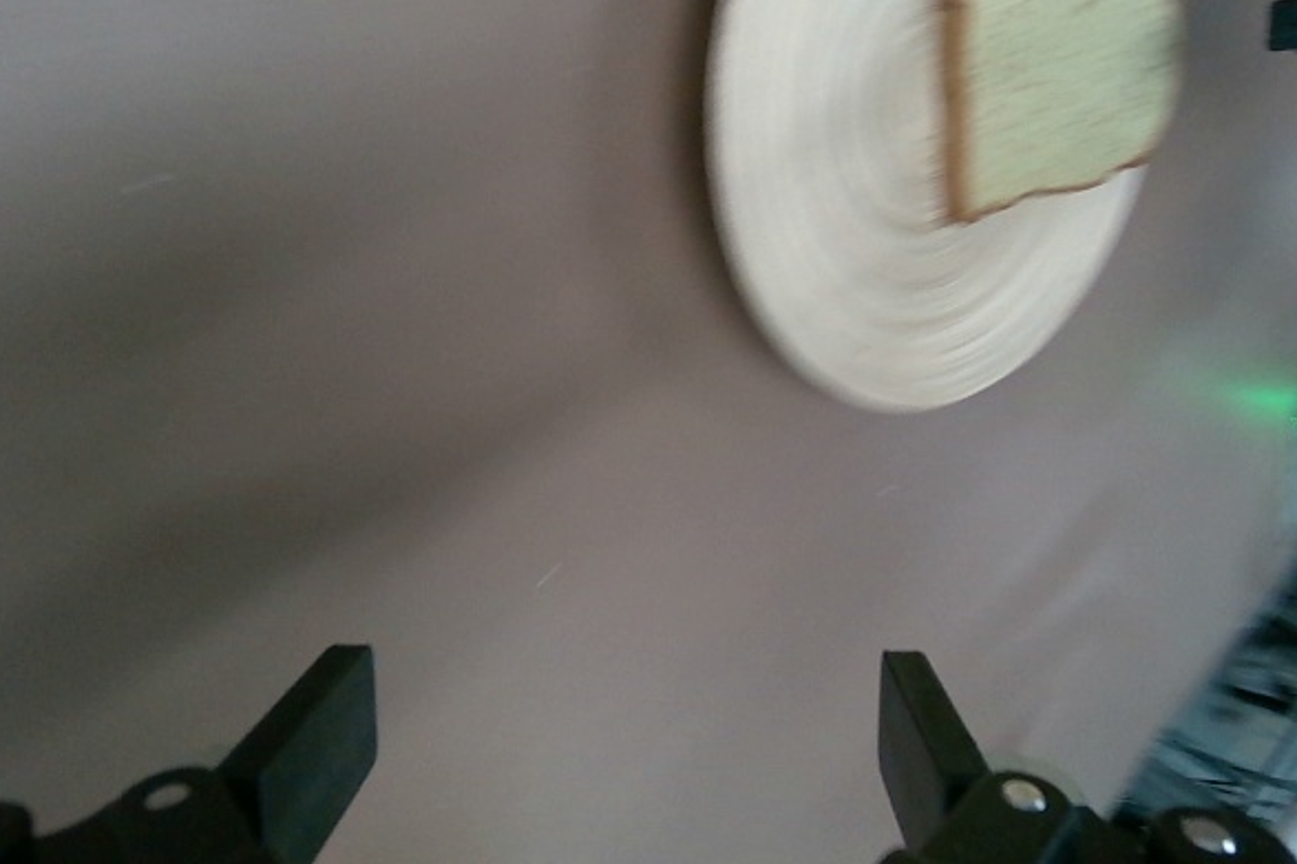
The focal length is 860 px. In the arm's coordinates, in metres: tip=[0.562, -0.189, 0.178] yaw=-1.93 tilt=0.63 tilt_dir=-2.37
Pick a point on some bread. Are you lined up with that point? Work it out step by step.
Bread: at (1059, 58)
Spot straight below the gripper: (382, 385)
Offset right in the image ≈ 0.337 m
Offset up in the image ≈ 0.103 m
Image right, in the arm's axes = (cos(yaw), sin(yaw)) = (cos(-1.93), sin(-1.93)) = (-0.352, -0.936)
Image up, in the arm's axes = (-sin(yaw), cos(yaw)) = (0.936, -0.352)
Move = offset right · image right + offset up · image up = 0.337 · (-0.352, -0.936) + 0.103 · (0.936, -0.352) = (-0.022, -0.352) m
New position = tip + move = (0.562, -0.189) + (-0.022, -0.352) = (0.540, -0.541) m
Distance to move = √((-0.022)² + (-0.352)²) = 0.353 m
Lined up (within 0.02 m)? 0.353 ≥ 0.02, so no
